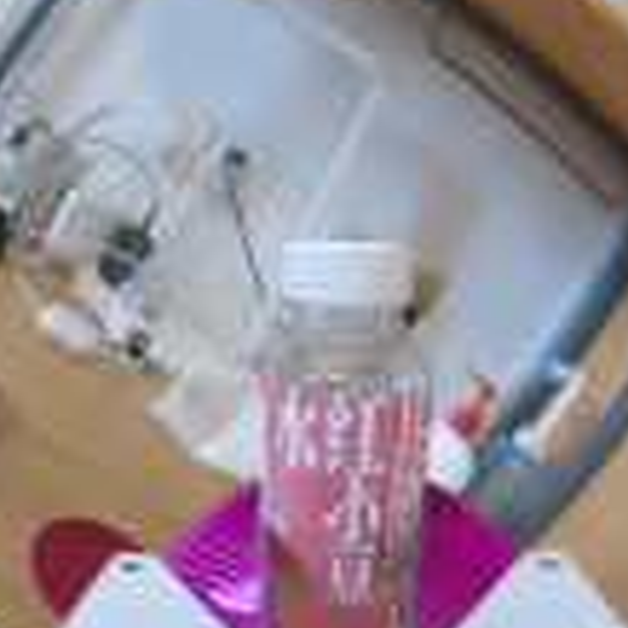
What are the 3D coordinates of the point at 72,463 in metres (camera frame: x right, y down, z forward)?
(-0.156, 0.099, 0.290)

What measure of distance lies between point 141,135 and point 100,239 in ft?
0.52

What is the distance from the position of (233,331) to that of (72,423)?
0.30 metres

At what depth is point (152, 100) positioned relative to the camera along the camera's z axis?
566 millimetres

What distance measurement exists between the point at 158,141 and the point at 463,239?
39.0cm

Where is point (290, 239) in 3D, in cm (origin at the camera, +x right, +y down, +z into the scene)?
(-2.8, -8.8, 59.3)

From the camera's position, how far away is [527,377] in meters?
0.60

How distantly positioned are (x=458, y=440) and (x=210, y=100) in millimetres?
470

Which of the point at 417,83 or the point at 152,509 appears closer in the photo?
the point at 152,509

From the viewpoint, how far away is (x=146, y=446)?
0.37 m

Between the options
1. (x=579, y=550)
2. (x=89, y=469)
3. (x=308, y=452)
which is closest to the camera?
(x=308, y=452)

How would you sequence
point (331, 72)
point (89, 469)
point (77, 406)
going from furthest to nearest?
point (331, 72) → point (77, 406) → point (89, 469)

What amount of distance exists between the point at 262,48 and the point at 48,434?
0.49m

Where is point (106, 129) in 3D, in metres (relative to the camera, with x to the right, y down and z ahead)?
(-0.266, -0.230, 0.573)

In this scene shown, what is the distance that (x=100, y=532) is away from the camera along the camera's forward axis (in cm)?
25.2

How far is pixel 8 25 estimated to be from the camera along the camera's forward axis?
20.62 inches

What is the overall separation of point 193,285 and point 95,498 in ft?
1.17

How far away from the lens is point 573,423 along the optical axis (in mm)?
514

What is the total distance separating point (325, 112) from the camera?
0.57 m

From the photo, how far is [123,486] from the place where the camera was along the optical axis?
308 mm

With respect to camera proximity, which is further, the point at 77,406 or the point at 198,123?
the point at 198,123

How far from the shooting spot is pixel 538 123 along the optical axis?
55.3 cm
